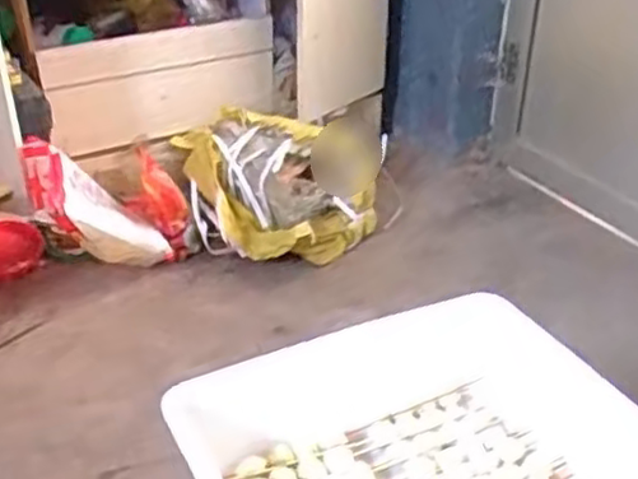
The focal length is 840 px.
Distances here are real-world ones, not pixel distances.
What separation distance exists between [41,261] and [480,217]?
32.52 inches

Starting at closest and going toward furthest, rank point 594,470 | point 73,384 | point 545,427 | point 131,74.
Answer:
point 594,470 < point 545,427 < point 73,384 < point 131,74

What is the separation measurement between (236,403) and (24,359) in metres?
0.668

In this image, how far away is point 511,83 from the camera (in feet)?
5.869

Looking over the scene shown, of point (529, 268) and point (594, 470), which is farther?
point (529, 268)

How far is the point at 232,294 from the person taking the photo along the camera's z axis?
1.464 m

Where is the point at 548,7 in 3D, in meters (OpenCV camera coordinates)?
(0.462, -0.466, 1.728)

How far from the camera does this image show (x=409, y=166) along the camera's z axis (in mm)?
1933

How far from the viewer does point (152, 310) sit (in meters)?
1.417

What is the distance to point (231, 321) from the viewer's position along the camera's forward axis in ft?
4.693

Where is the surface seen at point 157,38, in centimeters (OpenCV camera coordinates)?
(-27.7, -34.2, 145.5)

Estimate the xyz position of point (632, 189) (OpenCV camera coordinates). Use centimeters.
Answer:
(56.2, -8.9, 152.1)

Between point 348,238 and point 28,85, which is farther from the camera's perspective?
point 348,238

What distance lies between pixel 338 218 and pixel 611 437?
0.795m

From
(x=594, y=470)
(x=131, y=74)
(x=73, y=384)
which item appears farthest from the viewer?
(x=131, y=74)

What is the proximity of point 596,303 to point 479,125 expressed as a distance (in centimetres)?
53.2

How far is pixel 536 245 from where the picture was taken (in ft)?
5.140

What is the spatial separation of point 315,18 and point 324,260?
475 mm

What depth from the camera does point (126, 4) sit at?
5.323 feet

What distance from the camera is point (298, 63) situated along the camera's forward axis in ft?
5.421

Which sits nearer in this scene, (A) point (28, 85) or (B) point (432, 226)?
(A) point (28, 85)

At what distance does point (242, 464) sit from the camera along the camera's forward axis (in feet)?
2.439

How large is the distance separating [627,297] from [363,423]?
854 millimetres
